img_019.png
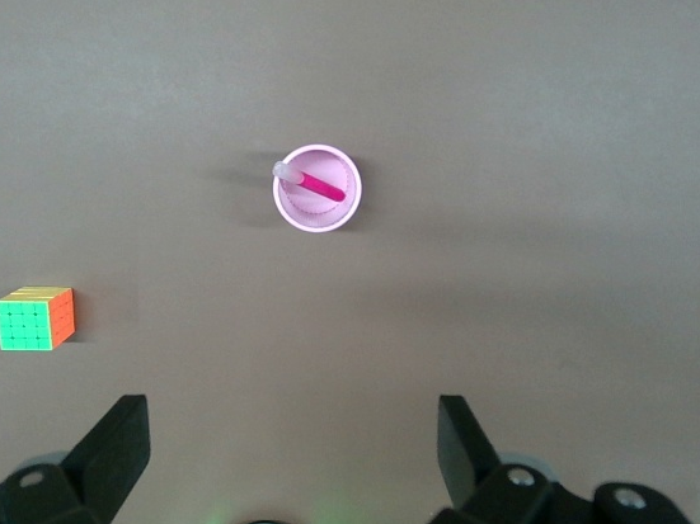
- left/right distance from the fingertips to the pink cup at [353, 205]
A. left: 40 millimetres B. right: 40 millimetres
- B.
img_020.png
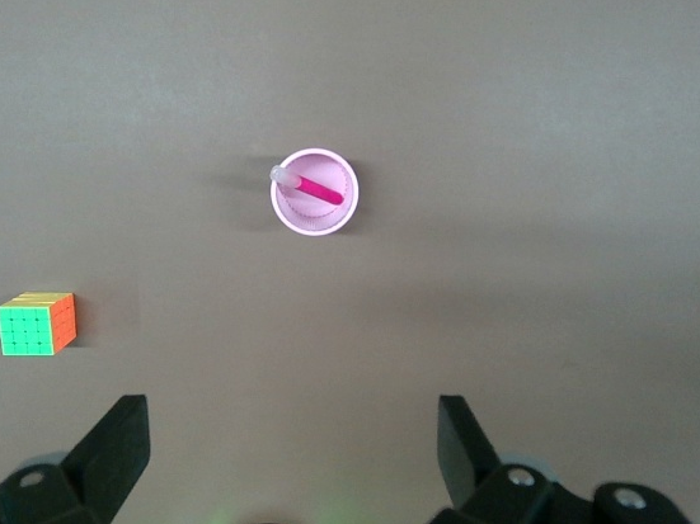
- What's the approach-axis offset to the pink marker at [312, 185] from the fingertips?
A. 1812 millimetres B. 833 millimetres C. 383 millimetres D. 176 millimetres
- C.
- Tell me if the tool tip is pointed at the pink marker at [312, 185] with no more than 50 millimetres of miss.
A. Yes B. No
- B.
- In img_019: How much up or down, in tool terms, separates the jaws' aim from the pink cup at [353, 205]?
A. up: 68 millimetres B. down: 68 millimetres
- A.
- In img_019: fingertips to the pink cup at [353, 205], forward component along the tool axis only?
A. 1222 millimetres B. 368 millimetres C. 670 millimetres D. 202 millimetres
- B.
